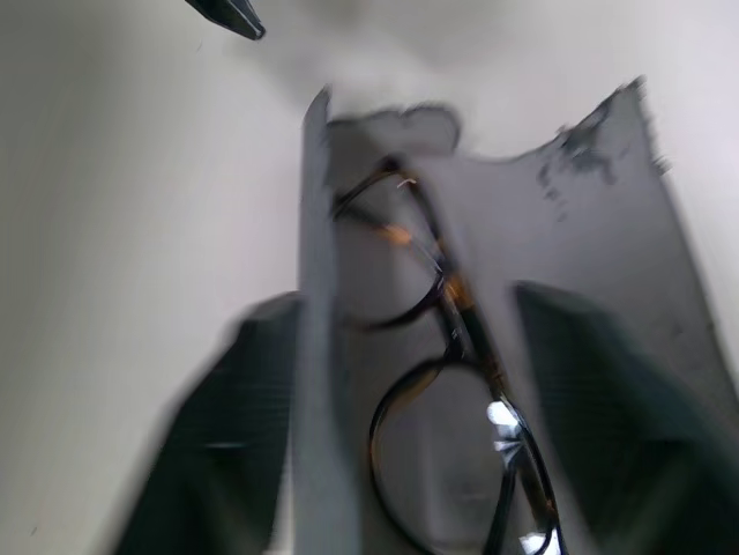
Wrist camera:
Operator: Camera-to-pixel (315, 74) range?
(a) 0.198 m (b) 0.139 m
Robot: (a)
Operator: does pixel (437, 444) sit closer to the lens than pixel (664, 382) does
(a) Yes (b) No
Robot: (b)
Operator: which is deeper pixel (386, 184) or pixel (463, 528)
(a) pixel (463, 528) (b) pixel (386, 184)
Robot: (b)
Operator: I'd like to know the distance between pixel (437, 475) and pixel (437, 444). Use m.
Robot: 0.009 m
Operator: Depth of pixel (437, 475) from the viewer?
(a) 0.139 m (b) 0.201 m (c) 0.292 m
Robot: (a)
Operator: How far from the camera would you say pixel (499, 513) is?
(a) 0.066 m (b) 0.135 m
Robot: (b)
